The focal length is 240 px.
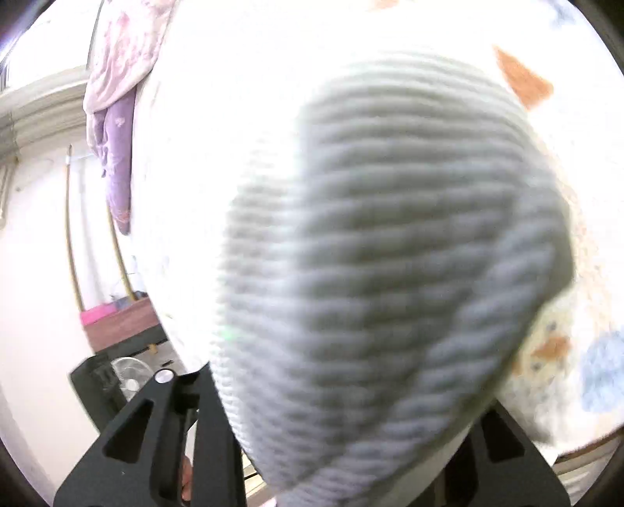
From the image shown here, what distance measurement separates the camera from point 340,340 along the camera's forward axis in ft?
0.124
